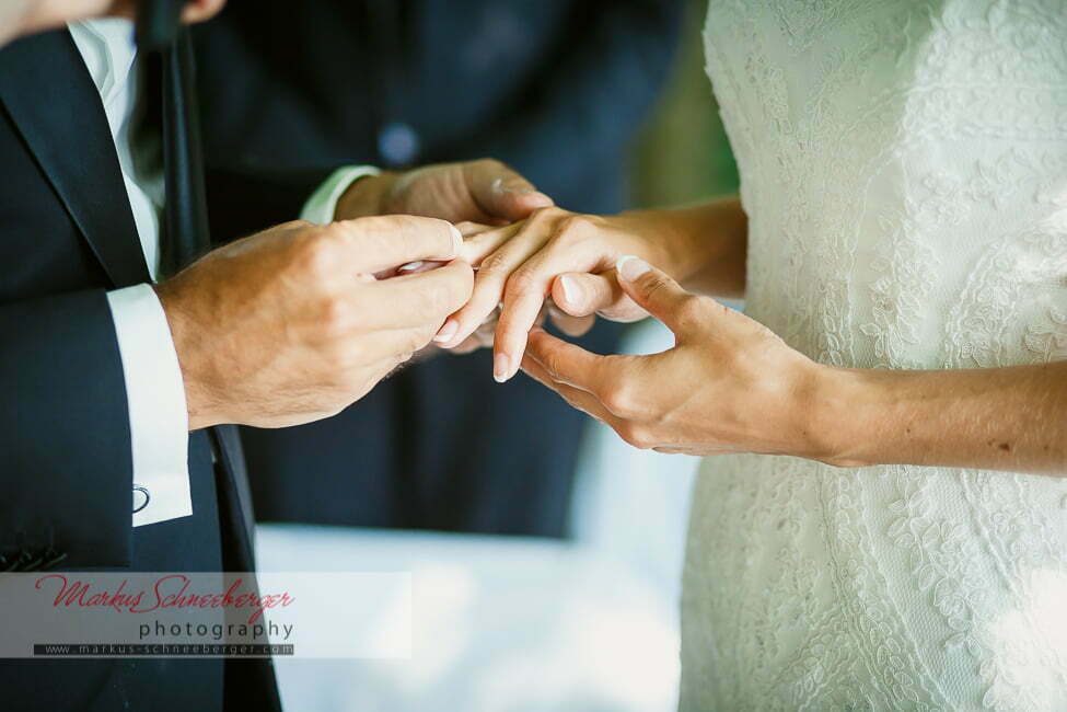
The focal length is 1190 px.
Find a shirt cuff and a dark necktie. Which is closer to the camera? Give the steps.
Shirt cuff: pixel (153, 406), depth ≈ 53.3 cm
Dark necktie: pixel (182, 161), depth ≈ 61.4 cm
Compare the depths: 53.3 < 61.4
Closer: shirt cuff
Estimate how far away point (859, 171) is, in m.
0.583
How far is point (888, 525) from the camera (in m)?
0.592
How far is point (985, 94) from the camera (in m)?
0.544
